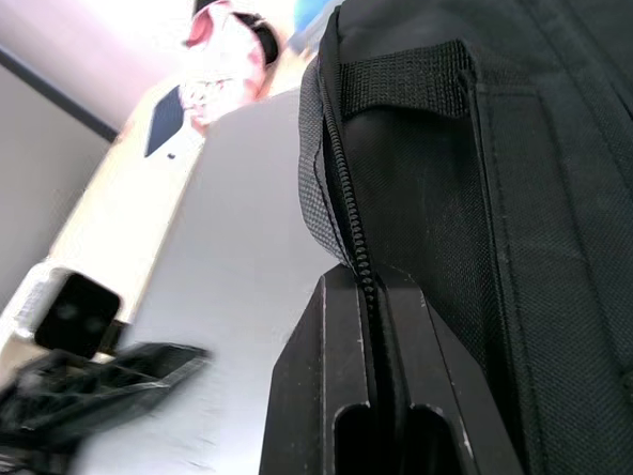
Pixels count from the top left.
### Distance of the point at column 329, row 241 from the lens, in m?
0.090 m.

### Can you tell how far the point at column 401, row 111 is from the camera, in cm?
14.1 cm.

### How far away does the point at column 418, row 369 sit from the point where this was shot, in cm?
6.3 cm.

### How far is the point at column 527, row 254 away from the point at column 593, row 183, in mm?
37 mm.

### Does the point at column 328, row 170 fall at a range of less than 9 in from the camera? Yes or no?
Yes.

